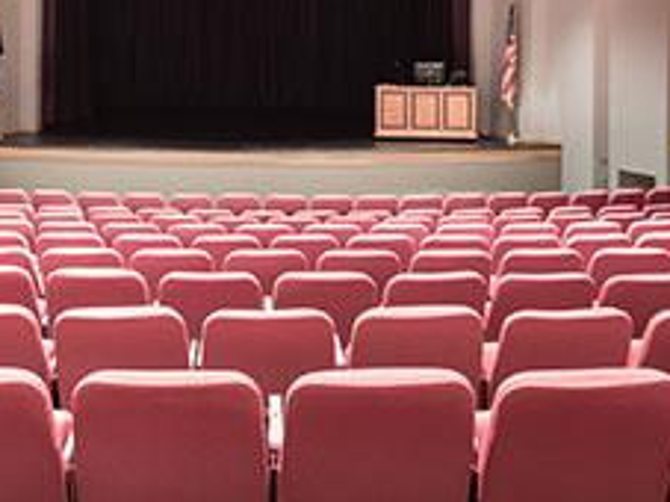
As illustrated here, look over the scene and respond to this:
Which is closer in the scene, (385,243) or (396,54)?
(385,243)

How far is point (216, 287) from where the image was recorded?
5.74m

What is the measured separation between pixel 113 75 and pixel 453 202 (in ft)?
54.2

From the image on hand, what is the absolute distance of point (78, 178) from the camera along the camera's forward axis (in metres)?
17.6

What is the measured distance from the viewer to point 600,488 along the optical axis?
132 inches

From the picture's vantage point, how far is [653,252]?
693 centimetres

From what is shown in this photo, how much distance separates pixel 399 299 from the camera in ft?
19.5

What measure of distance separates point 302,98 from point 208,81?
2136 mm

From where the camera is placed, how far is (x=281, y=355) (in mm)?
4520

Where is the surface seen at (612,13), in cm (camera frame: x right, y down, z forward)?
(384, -330, 1782)

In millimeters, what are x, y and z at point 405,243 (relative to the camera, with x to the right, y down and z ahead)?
(431, -51, 7954)

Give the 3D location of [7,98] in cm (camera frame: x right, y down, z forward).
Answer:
(-522, -242, 2017)

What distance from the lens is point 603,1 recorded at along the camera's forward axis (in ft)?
58.2

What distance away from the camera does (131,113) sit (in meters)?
27.6

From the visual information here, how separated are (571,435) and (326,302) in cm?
268

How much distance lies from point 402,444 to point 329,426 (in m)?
0.19

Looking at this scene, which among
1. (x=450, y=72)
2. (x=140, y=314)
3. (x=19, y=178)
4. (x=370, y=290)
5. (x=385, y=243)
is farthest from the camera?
(x=450, y=72)

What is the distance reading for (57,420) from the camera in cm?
367

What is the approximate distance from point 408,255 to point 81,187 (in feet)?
34.9

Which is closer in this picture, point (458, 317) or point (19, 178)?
point (458, 317)

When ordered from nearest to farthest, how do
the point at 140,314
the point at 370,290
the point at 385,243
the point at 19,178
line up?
the point at 140,314 < the point at 370,290 < the point at 385,243 < the point at 19,178

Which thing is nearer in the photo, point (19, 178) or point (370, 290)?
point (370, 290)

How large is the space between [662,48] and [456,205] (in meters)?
6.52
